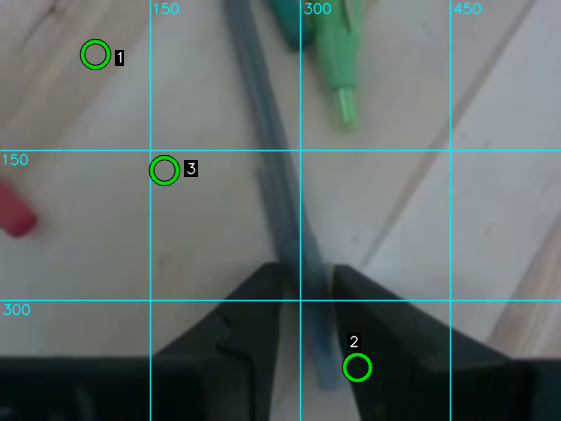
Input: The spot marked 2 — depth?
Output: It's 3.4 inches away.
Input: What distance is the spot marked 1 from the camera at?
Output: It's about 3.7 inches away.
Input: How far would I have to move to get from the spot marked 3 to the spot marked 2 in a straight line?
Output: Around 2.6 inches, point to point.
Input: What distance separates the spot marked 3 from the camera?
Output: It's roughly 3.7 inches from the lens.
